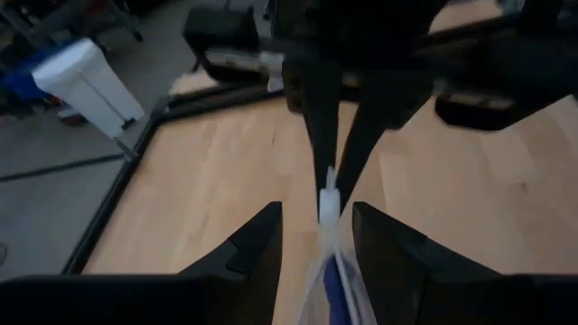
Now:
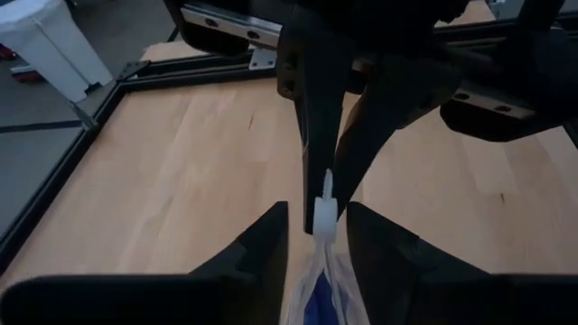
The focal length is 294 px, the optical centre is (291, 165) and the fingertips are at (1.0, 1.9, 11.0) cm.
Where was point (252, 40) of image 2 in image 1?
[263, 71]
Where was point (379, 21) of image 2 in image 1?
[365, 47]
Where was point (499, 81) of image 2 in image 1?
[476, 81]
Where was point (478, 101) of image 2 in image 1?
[463, 98]
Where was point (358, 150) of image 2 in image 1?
[357, 151]
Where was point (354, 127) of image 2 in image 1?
[352, 134]
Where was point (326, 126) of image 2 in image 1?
[326, 133]
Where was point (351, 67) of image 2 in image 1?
[342, 83]
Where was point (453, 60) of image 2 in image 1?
[431, 68]
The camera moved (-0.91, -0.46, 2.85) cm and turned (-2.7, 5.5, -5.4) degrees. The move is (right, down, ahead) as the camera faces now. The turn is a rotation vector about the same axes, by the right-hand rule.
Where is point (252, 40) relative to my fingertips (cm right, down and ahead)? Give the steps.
Same point in image 1: (263, 71)
Lens distortion: small, but the point shifts too little to triangulate reliably
Estimated depth: about 13.9 cm
Right of the camera = (x - centre x) * depth / focal length = (252 - 291) * 13.9 / 294 = -1.8 cm
Down from the camera = (y - centre y) * depth / focal length = (40 - 165) * 13.9 / 294 = -5.9 cm
Offset = (right, down, depth) - fingertips = (-1.8, -5.9, 13.9) - (1.0, 1.9, 11.0) = (-2.8, -7.8, 2.9) cm
Would closing now pinch that exact spot? no
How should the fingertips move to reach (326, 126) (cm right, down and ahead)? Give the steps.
Same point in image 1: (326, 133)
Lens distortion: small
Without the rotation = (326, 133) rotated by (2.7, -5.5, 5.4) degrees = (301, 121)
Disparity in x = 301 - 326 = -25 px
Pixels from centre = 301 - 291 = 10 px
Depth = (focal length * move right - pixels from centre * move ahead) / disparity = (294 * (-0.91) - 10 * 2.85) / (-25) = (-267.54 - 28.5) / (-25) = -296.04 / (-25) = 11.8 cm
Right of the camera = (x - centre x) * depth / focal length = (326 - 291) * 11.8 / 294 = 1.4 cm
Down from the camera = (y - centre y) * depth / focal length = (126 - 165) * 11.8 / 294 = -1.6 cm
Offset = (right, down, depth) - fingertips = (1.4, -1.6, 11.8) - (1.0, 1.9, 11.0) = (0.4, -3.5, 0.8) cm
Would closing now pinch that exact spot? no
